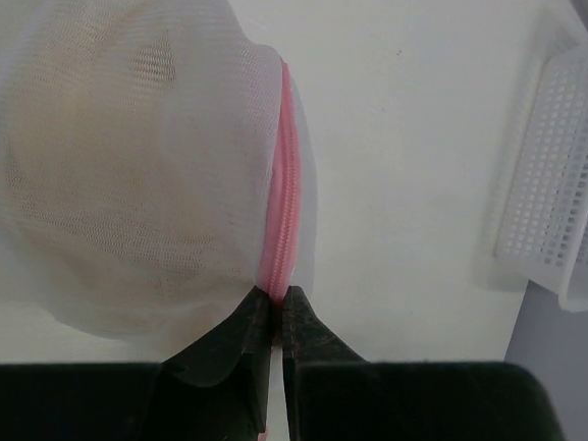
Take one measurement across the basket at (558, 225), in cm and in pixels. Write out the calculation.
Physical size ≈ 29.9 cm
Edge pixels: (556, 56), (556, 292)
Size in the image = 292 − 56 = 236 px
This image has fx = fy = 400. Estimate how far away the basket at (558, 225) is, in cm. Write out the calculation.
Depth = focal length × physical size / size in the image = 400 × 29.9 / 236 = 50.7 cm
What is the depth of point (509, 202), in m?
0.536
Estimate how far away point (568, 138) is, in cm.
47.3
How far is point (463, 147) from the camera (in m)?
0.443
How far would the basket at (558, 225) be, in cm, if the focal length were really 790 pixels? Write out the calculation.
Depth = focal length × physical size / size in the image = 790 × 29.9 / 236 = 100.1 cm
